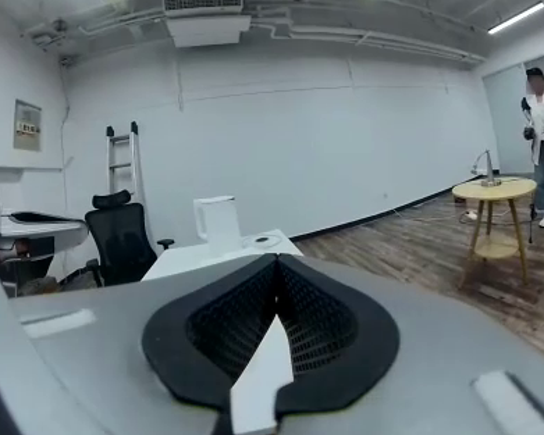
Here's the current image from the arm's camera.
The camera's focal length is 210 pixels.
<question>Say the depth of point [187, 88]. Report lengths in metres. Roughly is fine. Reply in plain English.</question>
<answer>That's 2.1 meters.</answer>
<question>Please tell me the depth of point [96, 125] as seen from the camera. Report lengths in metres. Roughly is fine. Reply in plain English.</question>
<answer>2.0 meters.</answer>
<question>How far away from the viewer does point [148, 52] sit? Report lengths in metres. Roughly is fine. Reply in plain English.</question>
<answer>Approximately 1.9 meters.</answer>
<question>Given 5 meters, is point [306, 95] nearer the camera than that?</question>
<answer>Yes</answer>
